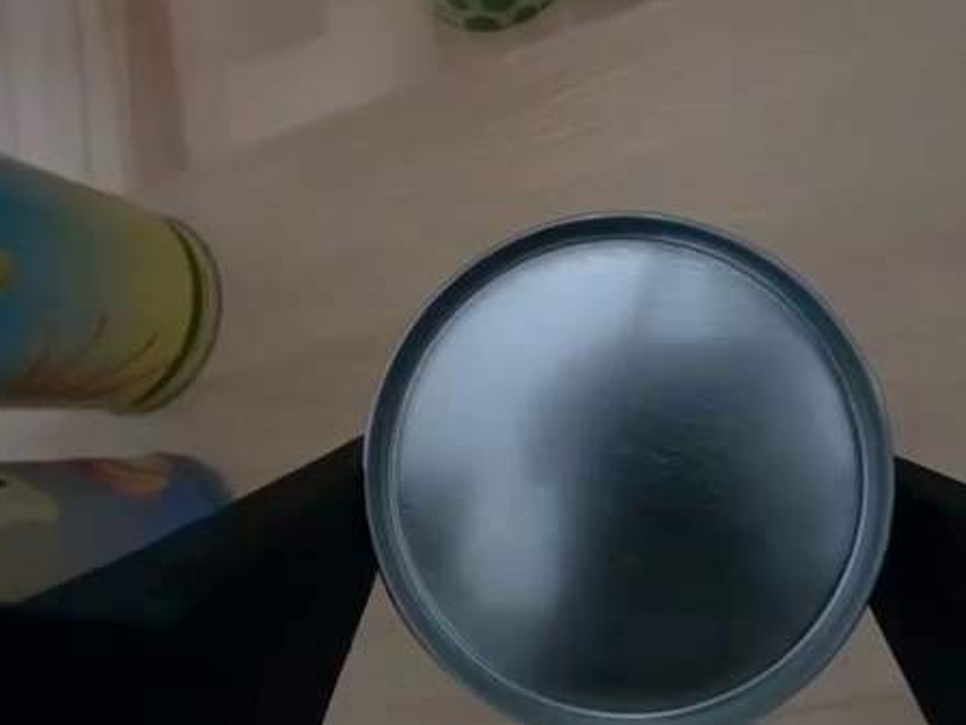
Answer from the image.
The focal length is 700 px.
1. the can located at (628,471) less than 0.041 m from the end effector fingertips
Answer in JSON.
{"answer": true}
